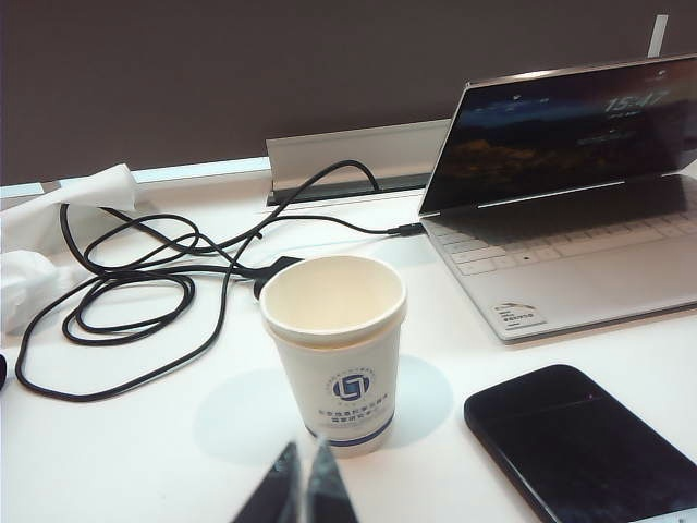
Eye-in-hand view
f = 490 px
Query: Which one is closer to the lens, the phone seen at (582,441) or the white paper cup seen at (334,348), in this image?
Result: the white paper cup
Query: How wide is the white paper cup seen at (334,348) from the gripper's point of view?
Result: approximately 6.3 cm
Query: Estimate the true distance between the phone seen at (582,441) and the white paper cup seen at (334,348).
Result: approximately 14.1 cm
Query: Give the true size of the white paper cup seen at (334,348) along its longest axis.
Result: approximately 9.8 cm
